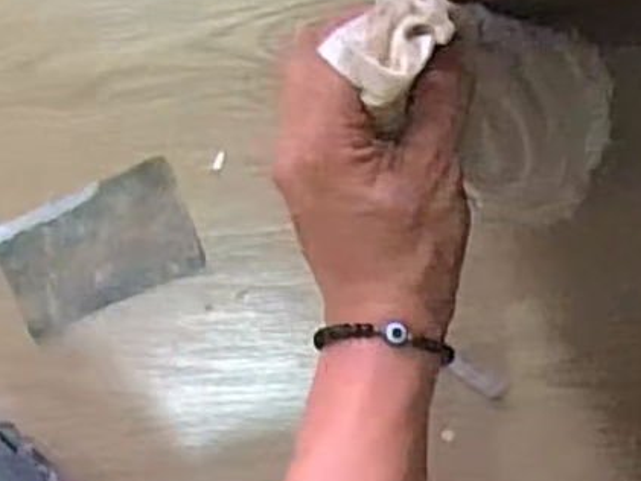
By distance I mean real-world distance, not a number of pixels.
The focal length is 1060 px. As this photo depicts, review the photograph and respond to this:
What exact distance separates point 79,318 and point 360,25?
0.289 m

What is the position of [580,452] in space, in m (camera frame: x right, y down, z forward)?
(0.147, 0.123, 0.634)

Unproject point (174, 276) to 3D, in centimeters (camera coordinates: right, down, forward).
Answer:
(-8.7, 2.1, 62.9)

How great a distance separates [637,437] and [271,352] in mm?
212

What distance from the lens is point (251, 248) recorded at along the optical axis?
63.2 centimetres

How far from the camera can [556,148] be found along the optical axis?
1.656 feet

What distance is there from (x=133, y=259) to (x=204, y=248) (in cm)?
4.3

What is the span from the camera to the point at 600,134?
1.716 ft

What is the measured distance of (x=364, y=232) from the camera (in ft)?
1.431

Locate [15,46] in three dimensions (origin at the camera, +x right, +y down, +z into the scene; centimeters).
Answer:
(-18.3, -11.8, 63.3)

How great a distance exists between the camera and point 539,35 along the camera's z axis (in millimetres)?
486

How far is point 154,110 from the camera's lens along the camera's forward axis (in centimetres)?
63.5

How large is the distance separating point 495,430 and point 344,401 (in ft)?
0.795

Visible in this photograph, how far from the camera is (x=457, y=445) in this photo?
62.8 cm

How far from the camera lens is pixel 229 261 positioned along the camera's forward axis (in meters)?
0.630

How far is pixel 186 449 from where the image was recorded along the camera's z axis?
627mm

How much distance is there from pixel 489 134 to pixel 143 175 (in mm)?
226

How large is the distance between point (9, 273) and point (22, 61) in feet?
0.421
